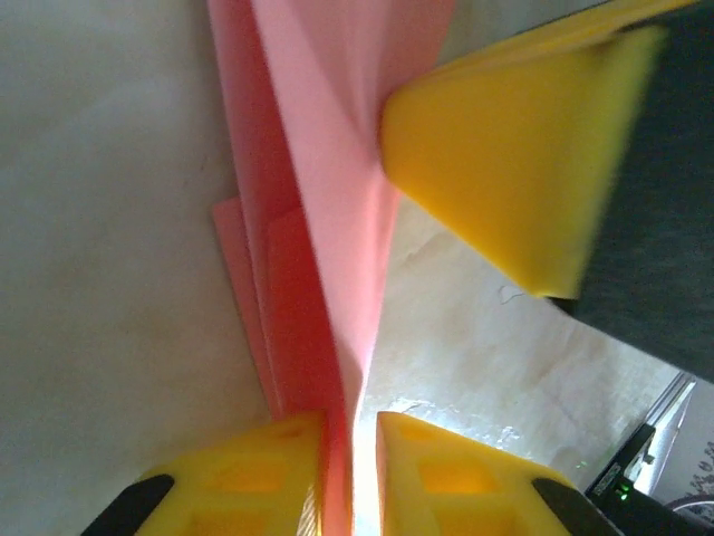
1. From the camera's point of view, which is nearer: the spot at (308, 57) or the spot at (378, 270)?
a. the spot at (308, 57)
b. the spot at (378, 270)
a
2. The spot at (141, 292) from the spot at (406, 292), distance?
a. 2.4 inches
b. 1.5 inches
a
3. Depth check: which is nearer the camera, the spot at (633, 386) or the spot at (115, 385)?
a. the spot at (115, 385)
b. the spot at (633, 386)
a
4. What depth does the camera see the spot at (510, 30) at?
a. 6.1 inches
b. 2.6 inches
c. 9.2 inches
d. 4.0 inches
d
